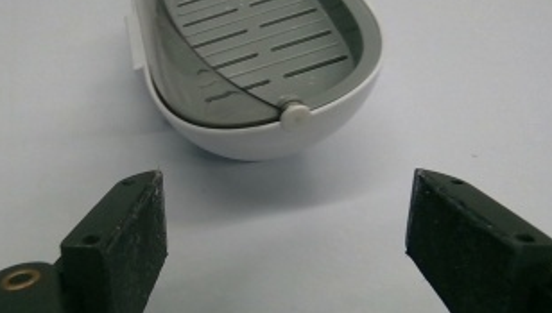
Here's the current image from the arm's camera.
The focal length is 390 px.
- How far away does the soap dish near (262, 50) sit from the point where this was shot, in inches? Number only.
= 6.5
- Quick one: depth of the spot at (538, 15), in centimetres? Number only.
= 29.7
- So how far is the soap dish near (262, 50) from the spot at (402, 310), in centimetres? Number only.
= 11.4
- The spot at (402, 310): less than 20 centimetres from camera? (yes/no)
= yes
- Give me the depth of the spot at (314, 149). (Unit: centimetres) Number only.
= 18.0
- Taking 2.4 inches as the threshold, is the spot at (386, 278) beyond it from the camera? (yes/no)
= yes
